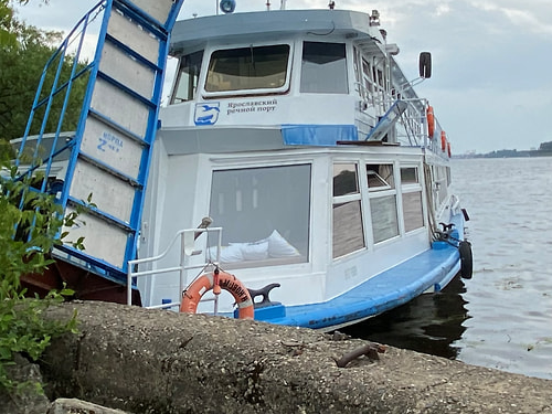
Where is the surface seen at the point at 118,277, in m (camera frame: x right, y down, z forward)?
(-1.61, 0.72, 7.89)

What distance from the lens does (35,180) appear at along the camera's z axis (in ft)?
14.3

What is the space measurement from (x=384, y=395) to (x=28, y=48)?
17.2 metres

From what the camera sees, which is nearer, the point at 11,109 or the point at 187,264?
the point at 187,264

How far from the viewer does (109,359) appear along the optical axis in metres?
4.12

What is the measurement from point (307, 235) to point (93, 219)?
2515mm

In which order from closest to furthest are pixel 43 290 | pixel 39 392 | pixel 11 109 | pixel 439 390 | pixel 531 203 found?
pixel 439 390
pixel 39 392
pixel 43 290
pixel 11 109
pixel 531 203

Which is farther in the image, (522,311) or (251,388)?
(522,311)

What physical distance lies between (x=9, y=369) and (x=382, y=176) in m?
7.42

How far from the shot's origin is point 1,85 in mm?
17743

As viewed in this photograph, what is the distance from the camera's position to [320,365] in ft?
11.7

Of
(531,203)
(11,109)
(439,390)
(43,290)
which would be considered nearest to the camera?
(439,390)

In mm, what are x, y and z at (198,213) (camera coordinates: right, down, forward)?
(-907, 75, 8933)

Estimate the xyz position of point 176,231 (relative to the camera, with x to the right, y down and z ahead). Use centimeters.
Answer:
(-120, 29, 924)

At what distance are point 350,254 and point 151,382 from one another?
231 inches

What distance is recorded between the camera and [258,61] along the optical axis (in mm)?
11156

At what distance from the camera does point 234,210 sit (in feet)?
29.8

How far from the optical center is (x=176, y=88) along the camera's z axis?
470 inches

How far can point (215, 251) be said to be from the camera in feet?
29.3

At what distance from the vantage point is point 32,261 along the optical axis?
429cm

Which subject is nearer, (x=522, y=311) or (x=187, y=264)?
(x=187, y=264)

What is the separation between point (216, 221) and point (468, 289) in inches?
323

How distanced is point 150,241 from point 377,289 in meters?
2.79
